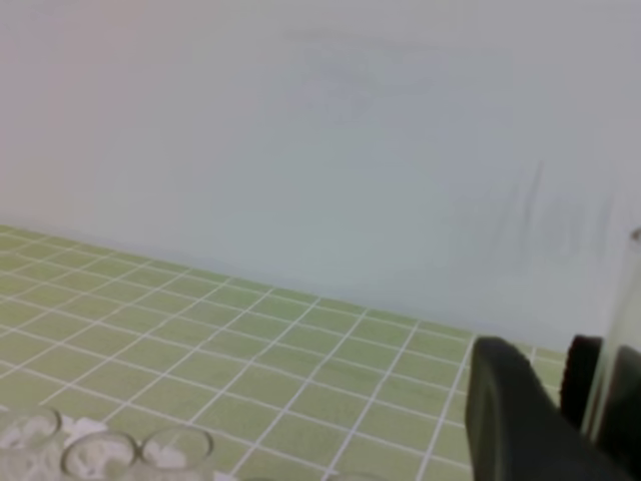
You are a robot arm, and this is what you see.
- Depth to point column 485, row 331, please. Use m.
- 0.53 m
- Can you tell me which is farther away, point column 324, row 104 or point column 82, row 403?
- point column 324, row 104
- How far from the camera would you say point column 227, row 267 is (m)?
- 0.62 m
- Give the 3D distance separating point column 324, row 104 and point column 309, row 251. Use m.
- 0.14 m
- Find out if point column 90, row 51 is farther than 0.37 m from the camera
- yes
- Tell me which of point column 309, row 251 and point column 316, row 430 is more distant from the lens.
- point column 309, row 251
